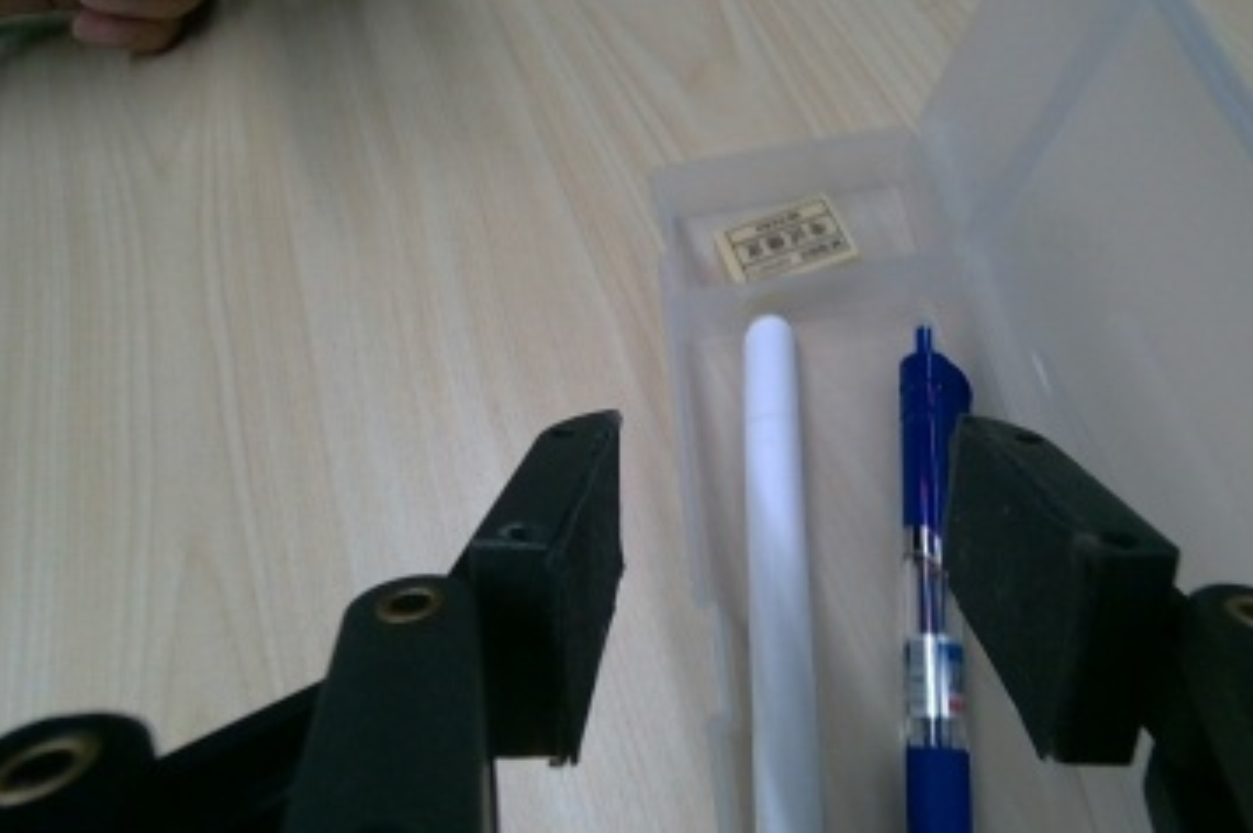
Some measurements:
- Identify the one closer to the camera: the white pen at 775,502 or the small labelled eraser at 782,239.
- the white pen
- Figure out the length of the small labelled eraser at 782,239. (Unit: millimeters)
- around 34 millimeters
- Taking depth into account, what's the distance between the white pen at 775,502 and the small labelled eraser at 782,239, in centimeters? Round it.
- around 8 centimeters
